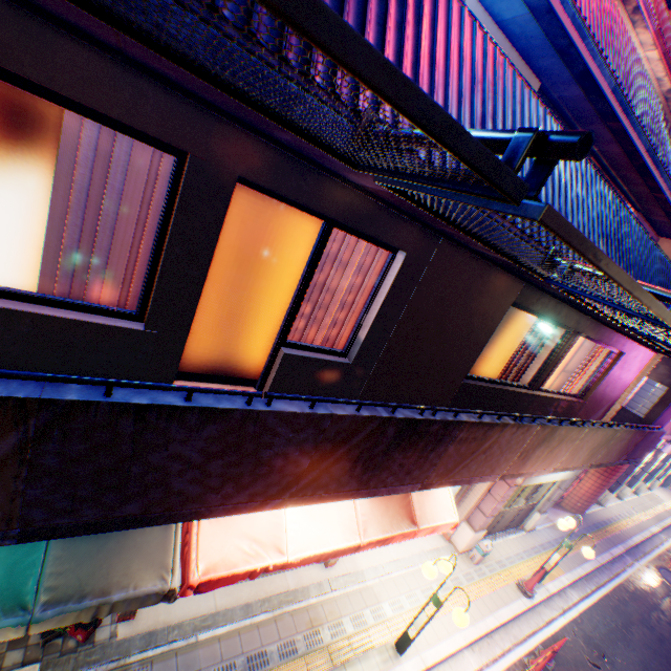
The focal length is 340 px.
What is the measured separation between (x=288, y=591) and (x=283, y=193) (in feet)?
24.3

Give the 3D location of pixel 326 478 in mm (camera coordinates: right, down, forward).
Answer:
(-91, 1454, 3408)

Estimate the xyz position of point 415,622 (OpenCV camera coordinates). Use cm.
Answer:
(154, 551, 645)

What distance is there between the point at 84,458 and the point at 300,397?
4.84 feet

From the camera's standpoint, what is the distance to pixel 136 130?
2600mm

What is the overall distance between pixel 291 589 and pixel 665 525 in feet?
71.0

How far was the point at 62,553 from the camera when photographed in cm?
331

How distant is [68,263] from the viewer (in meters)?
2.97

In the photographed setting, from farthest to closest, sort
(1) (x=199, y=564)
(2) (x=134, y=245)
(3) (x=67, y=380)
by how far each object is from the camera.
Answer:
(1) (x=199, y=564) > (2) (x=134, y=245) > (3) (x=67, y=380)

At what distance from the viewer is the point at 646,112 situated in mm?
6535

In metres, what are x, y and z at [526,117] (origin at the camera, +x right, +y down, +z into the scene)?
(1.95, -2.22, 3.42)

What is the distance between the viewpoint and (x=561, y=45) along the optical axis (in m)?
4.68

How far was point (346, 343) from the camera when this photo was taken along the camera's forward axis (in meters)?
4.93

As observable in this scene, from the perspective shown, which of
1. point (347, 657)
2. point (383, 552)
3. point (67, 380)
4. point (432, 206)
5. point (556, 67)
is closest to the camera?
point (67, 380)

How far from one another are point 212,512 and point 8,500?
54.4 inches

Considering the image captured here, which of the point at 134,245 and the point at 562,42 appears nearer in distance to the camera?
the point at 134,245

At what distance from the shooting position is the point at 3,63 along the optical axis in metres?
2.08

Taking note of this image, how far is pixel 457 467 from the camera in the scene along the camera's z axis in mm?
4660

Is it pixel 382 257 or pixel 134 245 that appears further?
pixel 382 257

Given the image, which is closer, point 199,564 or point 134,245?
point 134,245

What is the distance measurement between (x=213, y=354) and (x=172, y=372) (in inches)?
26.1

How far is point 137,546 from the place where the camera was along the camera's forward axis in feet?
12.1

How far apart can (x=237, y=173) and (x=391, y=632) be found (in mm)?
8752
